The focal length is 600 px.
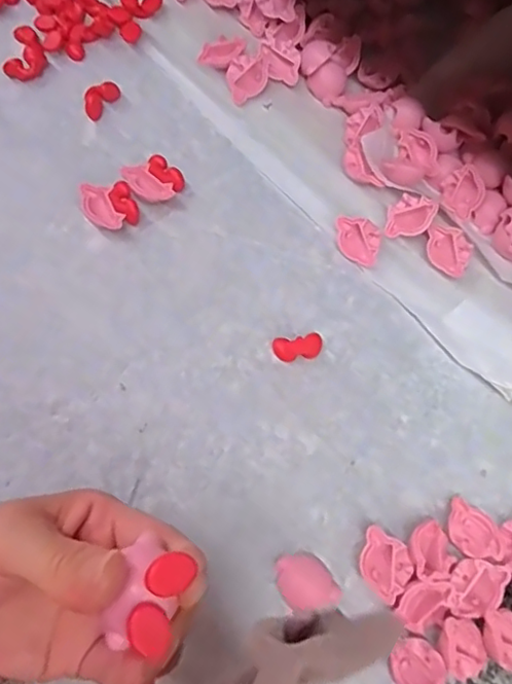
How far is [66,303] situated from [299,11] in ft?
0.89

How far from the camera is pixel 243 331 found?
1.279 ft

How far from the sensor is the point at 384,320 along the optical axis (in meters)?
0.40

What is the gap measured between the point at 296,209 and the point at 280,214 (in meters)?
0.01

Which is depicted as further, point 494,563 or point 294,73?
point 294,73

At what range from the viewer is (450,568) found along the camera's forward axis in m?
0.35

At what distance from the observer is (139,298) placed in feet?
1.28

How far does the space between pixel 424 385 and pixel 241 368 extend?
11.9cm

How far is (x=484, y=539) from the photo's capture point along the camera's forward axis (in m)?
0.35

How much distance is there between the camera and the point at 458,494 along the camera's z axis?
0.37 meters

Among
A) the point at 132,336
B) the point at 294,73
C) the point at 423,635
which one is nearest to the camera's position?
the point at 423,635

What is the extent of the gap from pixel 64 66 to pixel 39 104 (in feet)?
0.13

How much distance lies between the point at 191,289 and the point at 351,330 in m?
0.11

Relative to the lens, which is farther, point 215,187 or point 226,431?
point 215,187

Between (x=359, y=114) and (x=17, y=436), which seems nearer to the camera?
(x=17, y=436)

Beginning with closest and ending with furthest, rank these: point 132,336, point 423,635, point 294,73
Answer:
point 423,635 → point 132,336 → point 294,73

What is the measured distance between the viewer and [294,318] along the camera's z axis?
39.5 centimetres

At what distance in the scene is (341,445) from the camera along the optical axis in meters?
0.38

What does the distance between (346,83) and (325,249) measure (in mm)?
130

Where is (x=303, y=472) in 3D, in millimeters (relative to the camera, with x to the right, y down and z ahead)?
(29, 78, 369)

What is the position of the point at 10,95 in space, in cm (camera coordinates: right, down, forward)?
(-18.0, -18.1, 42.7)

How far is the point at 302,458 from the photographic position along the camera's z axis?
0.37 metres

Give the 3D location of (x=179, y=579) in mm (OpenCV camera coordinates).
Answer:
(-26, 79, 211)
